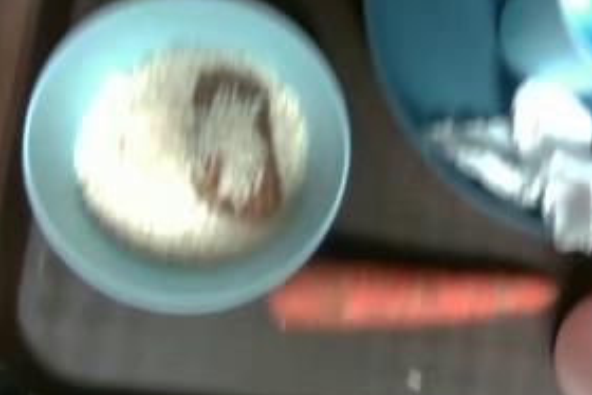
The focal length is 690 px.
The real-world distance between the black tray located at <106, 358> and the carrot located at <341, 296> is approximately 105 mm.
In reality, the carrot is 26 mm wide.
